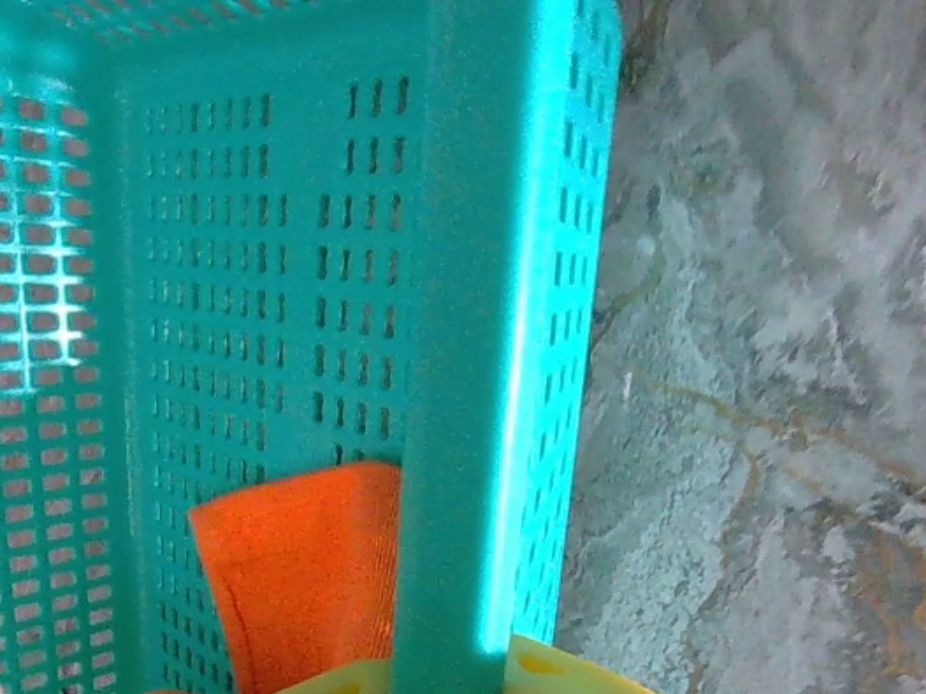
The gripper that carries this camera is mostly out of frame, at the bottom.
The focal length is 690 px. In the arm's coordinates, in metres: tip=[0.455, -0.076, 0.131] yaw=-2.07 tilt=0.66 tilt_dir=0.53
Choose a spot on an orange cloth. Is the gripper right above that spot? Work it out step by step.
Orange cloth: pixel (299, 552)
Going straight down, the gripper lands at: (653, 510)
Offset right in the image: about -0.100 m
Offset up in the image: about -0.018 m
Image right, in the arm's axes = (cos(yaw), sin(yaw)) = (cos(-2.07), sin(-2.07)) = (-0.479, -0.878)
Image up, in the arm's axes = (-sin(yaw), cos(yaw)) = (0.878, -0.479)
Move = offset right * image right + offset up * image up = -0.100 * (-0.479, -0.878) + (-0.018) * (0.878, -0.479) = (0.032, 0.096) m
Goal = tip + move = (0.455, -0.076) + (0.032, 0.096) = (0.487, 0.020) m
Length of the move = sqrt(0.032^2 + 0.096^2) = 0.101 m
Lined up (within 0.02 m)? 0.101 >= 0.02, so no
